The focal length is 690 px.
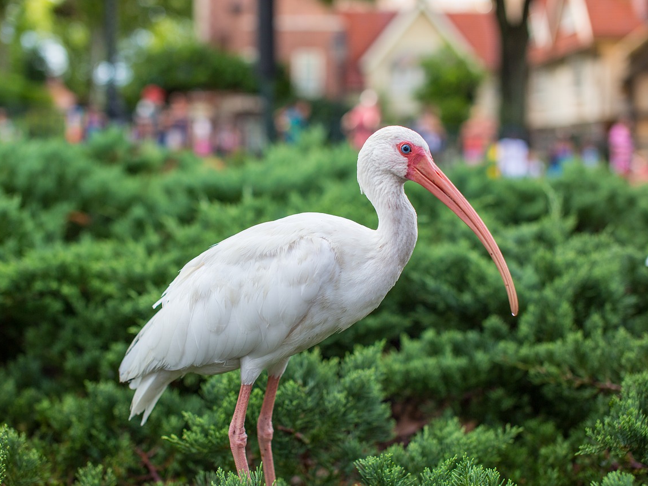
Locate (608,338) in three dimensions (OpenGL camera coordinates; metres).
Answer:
(1.73, -0.58, -4.20)

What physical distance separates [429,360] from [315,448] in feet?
3.50

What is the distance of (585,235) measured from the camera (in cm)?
572

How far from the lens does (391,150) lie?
9.45 feet

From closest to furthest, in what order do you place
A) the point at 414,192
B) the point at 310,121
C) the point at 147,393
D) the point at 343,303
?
the point at 343,303, the point at 147,393, the point at 414,192, the point at 310,121

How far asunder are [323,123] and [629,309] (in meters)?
10.7

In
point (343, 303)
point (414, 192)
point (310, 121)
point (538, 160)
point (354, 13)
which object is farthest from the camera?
point (354, 13)

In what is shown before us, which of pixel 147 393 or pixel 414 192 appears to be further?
pixel 414 192

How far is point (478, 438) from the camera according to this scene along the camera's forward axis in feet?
11.6

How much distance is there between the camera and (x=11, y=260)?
5.02 m

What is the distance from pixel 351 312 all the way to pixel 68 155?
542cm

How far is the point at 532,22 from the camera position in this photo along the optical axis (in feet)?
134

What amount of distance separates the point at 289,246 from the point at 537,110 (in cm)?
4015

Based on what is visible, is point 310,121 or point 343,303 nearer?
point 343,303

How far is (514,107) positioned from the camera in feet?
66.0

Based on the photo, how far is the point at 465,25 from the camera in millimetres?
43079

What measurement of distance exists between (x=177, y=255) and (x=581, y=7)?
3307 cm

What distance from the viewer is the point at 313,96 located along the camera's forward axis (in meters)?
31.4

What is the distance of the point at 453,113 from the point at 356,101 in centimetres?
550

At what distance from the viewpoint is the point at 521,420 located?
439 cm

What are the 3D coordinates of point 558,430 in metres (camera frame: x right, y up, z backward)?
(1.46, -1.17, -4.30)

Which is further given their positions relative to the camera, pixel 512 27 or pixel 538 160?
pixel 512 27

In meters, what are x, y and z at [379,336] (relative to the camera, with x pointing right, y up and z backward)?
(0.40, -0.66, -4.90)
